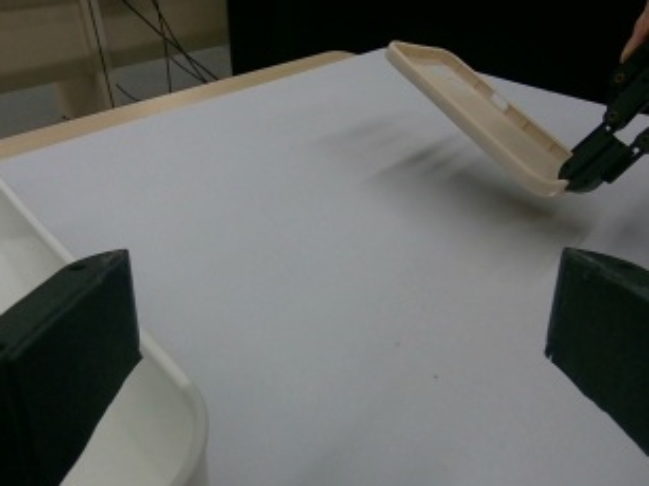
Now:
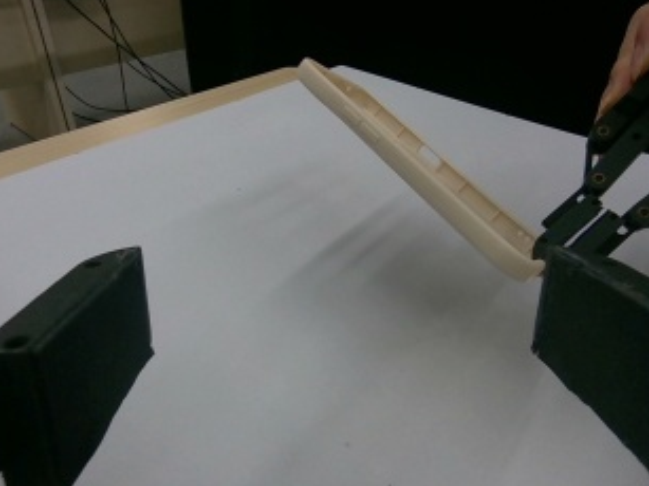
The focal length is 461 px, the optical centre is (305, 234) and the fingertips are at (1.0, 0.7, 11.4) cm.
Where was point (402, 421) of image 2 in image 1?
[448, 328]
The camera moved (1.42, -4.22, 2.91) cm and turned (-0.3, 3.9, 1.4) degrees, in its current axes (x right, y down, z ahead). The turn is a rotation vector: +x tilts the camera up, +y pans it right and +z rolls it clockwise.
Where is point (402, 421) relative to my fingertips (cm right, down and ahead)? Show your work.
In image 1: (448, 328)
Lens distortion: small
Corrected for the turn = (448, 328) rotated by (0.3, -3.9, -1.4) degrees = (416, 321)
Disparity in y = 321 - 421 = -100 px
Pixels from centre = 321 - 234 = 87 px
Depth = (focal length * move down - pixels from centre * move ahead) / disparity = (461 * (-4.22) - 87 * 2.91) / (-100) = (-1945.42 - 253.17) / (-100) = -2198.59 / (-100) = 22.0 cm
Right of the camera = (x - centre x) * depth / focal length = (402 - 305) * 22.0 / 461 = 4.6 cm
Down from the camera = (y - centre y) * depth / focal length = (421 - 234) * 22.0 / 461 = 8.9 cm
Offset = (right, down, depth) - fingertips = (4.6, 8.9, 22.0) - (1.0, 0.7, 11.4) = (3.6, 8.2, 10.6) cm
Would closing now pinch that exact spot? no
